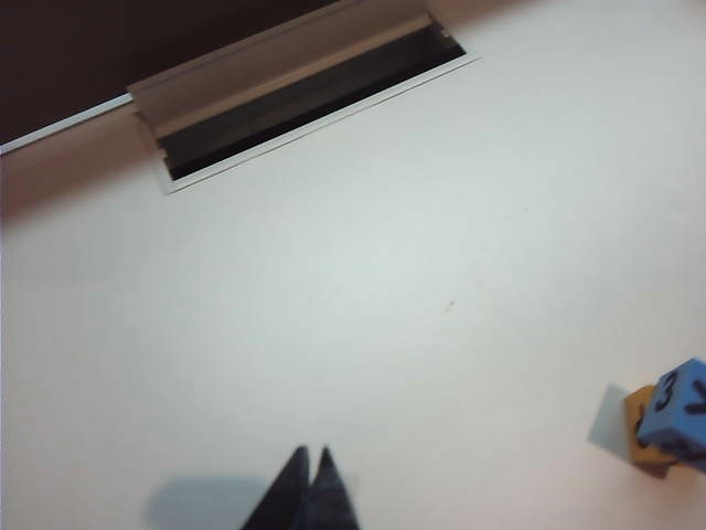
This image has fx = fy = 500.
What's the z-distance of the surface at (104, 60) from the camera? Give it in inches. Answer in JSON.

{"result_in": 21.4}

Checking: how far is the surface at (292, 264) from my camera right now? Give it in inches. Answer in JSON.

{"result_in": 19.4}

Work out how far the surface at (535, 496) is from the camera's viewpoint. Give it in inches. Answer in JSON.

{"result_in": 15.0}

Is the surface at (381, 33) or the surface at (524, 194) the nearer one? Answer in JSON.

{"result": "surface at (524, 194)"}

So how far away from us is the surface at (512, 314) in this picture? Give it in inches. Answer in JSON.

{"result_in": 17.7}

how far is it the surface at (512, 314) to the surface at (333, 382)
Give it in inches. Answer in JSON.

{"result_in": 6.7}

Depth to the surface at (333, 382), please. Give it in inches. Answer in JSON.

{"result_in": 17.2}

